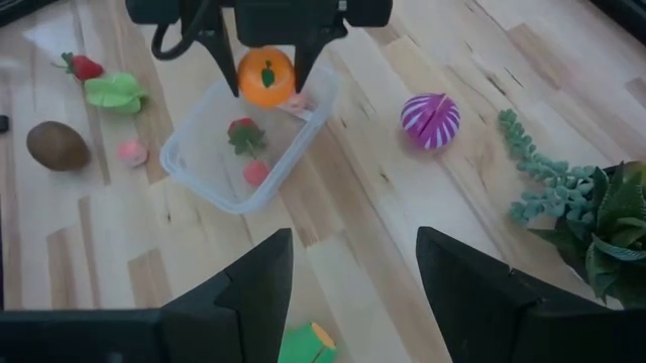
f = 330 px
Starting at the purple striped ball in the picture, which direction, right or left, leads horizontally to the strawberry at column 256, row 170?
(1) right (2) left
2
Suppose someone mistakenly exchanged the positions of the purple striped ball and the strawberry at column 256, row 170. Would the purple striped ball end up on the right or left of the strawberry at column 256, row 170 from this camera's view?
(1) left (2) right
1
